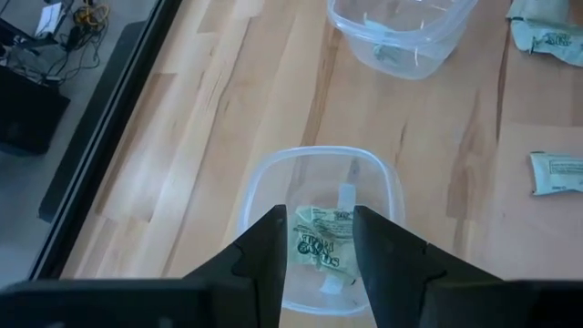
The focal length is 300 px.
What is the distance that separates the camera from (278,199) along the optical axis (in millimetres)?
226

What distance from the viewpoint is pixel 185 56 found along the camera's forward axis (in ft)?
1.103

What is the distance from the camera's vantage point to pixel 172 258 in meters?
0.249

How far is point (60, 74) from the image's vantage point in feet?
7.975

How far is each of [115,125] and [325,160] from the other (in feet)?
0.840

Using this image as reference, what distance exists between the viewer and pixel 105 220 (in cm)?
30.0

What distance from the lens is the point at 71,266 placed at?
0.975 feet

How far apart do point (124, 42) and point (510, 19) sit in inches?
100.92

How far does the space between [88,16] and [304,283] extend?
3177 millimetres

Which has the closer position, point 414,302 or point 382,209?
point 414,302

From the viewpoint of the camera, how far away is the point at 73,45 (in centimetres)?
251.1

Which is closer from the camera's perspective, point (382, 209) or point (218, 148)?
point (382, 209)

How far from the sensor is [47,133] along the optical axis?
6.997 ft

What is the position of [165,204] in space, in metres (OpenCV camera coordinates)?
(-0.119, 0.035, 0.272)

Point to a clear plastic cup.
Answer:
(319, 231)

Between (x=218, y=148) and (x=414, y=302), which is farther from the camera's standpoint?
(x=218, y=148)

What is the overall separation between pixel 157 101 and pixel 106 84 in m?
2.187

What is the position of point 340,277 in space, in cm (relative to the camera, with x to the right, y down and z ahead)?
(2.8, 6.8, 18.1)
